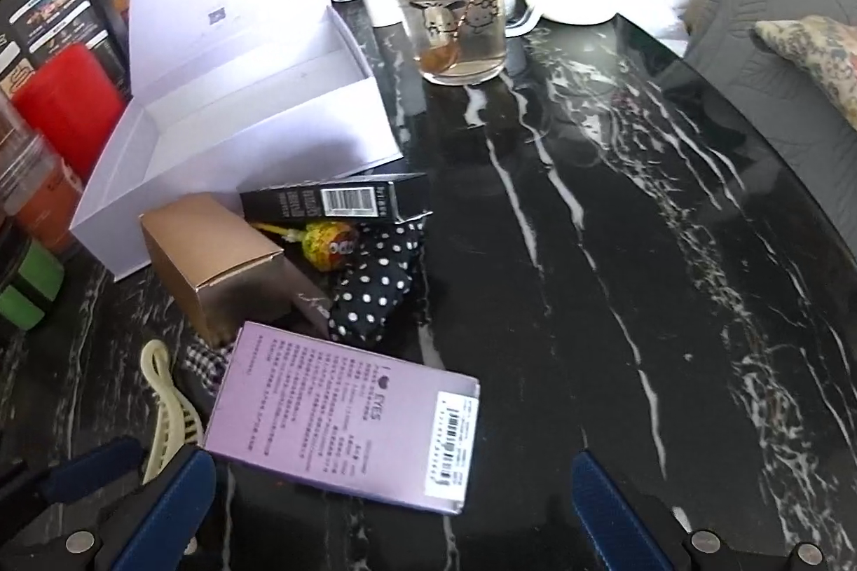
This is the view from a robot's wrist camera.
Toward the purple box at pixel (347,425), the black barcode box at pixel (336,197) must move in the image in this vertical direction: down.
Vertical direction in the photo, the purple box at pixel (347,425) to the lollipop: up.
